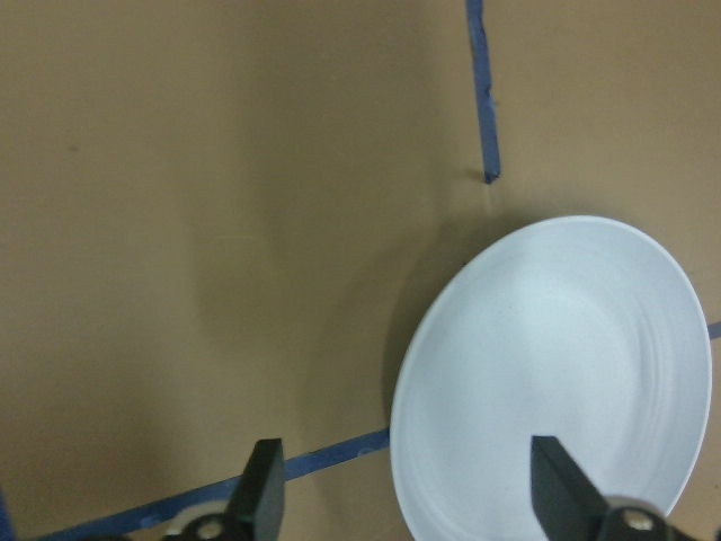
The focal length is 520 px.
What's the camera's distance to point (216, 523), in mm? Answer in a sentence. Point (216, 523) sits about 107 millimetres away.
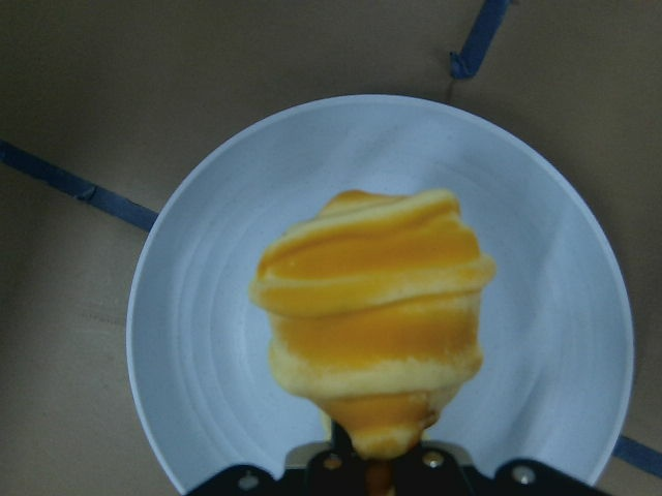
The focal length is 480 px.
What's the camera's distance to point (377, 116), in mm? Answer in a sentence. Point (377, 116) sits about 191 millimetres away.
